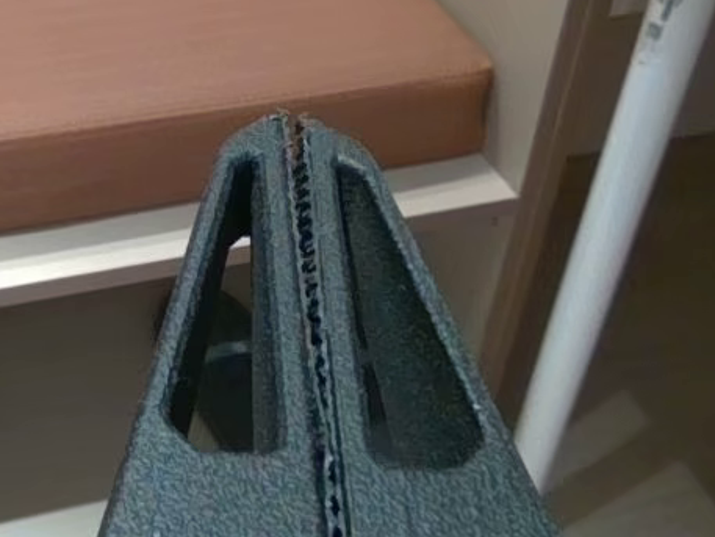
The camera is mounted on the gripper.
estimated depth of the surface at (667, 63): 696 millimeters
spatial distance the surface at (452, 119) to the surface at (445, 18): 93 millimeters
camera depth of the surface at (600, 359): 1306 millimeters
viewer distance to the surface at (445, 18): 856 millimeters
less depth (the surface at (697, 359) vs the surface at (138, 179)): The surface at (138, 179)
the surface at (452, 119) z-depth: 831 millimeters
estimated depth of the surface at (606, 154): 759 millimeters
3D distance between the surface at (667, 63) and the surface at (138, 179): 376 millimeters
